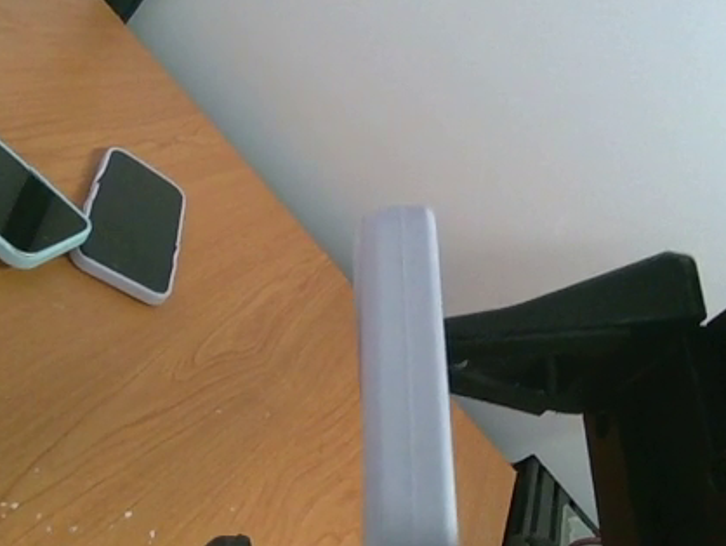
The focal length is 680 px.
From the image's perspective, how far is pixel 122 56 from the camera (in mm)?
714

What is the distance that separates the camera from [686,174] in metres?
0.682

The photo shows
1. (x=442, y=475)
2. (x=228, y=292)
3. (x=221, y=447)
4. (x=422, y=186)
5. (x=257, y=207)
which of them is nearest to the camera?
(x=442, y=475)

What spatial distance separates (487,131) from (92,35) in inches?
16.19

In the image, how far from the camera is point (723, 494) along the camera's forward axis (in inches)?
5.86

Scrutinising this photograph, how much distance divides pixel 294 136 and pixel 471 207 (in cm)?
21.9

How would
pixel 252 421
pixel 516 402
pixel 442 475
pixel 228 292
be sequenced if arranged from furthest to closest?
pixel 228 292 → pixel 252 421 → pixel 516 402 → pixel 442 475

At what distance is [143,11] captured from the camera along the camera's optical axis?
0.812 m

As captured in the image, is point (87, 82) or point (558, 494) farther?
point (558, 494)

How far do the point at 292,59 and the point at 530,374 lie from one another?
2.138ft

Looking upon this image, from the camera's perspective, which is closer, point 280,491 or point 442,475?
point 442,475

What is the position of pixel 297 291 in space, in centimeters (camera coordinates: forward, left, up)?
(66.6, 6.3, -1.9)

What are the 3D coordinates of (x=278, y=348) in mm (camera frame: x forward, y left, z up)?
(583, 72, -65)

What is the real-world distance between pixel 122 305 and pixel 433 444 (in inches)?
16.90

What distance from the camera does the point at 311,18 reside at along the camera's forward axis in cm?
75.7

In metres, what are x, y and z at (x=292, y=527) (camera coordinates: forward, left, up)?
(0.456, 0.049, -0.175)

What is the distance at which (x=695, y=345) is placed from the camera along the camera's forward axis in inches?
6.93

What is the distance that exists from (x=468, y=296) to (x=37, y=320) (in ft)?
1.599

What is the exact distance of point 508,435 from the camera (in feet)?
2.683

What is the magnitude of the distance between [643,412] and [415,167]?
59.4 cm

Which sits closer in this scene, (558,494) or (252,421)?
(252,421)

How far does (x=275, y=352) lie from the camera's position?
1.885ft

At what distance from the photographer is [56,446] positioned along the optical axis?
0.369 m
